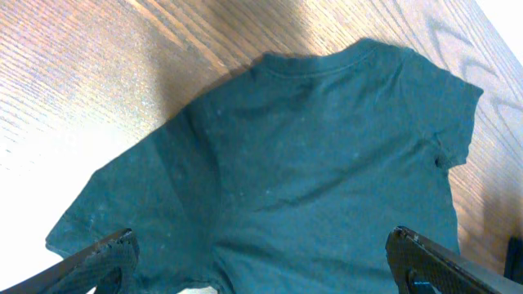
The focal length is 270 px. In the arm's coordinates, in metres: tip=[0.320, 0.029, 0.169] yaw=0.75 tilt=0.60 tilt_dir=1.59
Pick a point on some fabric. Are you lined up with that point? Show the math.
Fabric: at (262, 194)
Spot straight below the gripper: (186, 176)
Error right in the image ~ 0.082 m
Error up in the image ~ -0.023 m
Image right, in the arm's axes = (cos(yaw), sin(yaw)) = (cos(0.75), sin(0.75)) = (0.732, 0.682)
Image up, in the arm's axes = (-sin(yaw), cos(yaw)) = (-0.682, 0.732)
Move = error right * image right + error up * image up = 0.082 * (0.732, 0.682) + (-0.023) * (-0.682, 0.732) = (0.076, 0.039) m
New position = tip + move = (0.320, 0.029) + (0.076, 0.039) = (0.396, 0.068) m
Length of the move = sqrt(0.076**2 + 0.039**2) = 0.085 m
Lined up (within 0.02 m)? 0.085 >= 0.02, so no
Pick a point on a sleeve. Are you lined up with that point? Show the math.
Sleeve: at (440, 96)
Spot straight below the gripper: (186, 176)
Error right in the image ~ 0.378 m
Error up in the image ~ 0.108 m
Image right, in the arm's axes = (cos(yaw), sin(yaw)) = (cos(0.75), sin(0.75)) = (0.732, 0.682)
Image up, in the arm's axes = (-sin(yaw), cos(yaw)) = (-0.682, 0.732)
Move = error right * image right + error up * image up = 0.378 * (0.732, 0.682) + 0.108 * (-0.682, 0.732) = (0.203, 0.337) m
New position = tip + move = (0.320, 0.029) + (0.203, 0.337) = (0.523, 0.366) m
Length of the move = sqrt(0.203**2 + 0.337**2) = 0.393 m
Lined up (within 0.02 m)? 0.393 >= 0.02, so no
